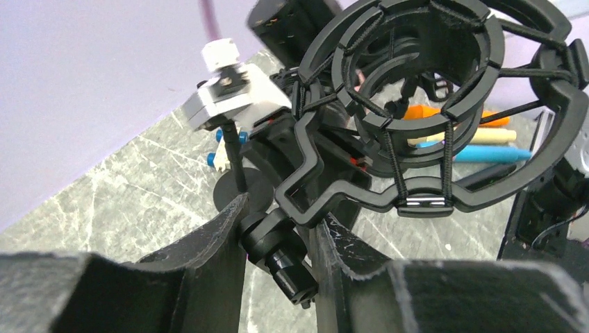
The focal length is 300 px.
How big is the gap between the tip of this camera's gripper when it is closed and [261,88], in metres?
0.115

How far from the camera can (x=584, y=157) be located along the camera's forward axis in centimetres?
41.6

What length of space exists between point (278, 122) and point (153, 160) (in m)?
0.464

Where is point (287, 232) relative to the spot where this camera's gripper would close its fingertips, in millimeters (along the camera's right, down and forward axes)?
(3, 8, -30)

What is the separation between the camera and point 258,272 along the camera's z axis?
18.52 inches

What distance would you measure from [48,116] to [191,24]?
32.5 centimetres

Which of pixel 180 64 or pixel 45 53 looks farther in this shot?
pixel 180 64

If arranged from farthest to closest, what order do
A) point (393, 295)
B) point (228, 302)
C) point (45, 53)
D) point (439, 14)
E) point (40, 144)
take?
point (40, 144) > point (45, 53) > point (439, 14) > point (228, 302) > point (393, 295)

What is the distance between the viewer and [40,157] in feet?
1.675

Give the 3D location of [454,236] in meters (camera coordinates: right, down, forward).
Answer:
(0.277, 0.117, 0.512)

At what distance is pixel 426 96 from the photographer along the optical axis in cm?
73.7

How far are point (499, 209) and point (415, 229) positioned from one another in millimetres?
171

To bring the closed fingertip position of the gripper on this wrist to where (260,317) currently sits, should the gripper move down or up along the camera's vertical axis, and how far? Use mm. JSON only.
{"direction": "down", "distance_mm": 198}

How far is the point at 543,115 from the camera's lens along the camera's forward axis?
702mm

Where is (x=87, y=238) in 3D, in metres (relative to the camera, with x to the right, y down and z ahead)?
(-0.347, 0.118, 0.501)

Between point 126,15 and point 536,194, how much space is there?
2.607 feet

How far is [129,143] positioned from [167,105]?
122 millimetres

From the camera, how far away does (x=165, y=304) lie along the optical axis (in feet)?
0.174

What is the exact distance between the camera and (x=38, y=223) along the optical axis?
1.692 feet

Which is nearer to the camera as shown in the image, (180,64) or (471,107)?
(471,107)

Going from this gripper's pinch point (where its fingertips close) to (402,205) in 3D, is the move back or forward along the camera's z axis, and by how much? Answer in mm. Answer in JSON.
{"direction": "back", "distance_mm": 43}

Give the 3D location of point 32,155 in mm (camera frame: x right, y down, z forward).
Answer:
(-440, -23, 500)

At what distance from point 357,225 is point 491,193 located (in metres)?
0.435

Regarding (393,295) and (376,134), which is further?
(376,134)

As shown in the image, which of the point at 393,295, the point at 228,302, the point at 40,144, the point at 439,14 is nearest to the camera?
the point at 393,295

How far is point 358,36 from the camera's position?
124 mm

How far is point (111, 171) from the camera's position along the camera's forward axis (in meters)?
0.586
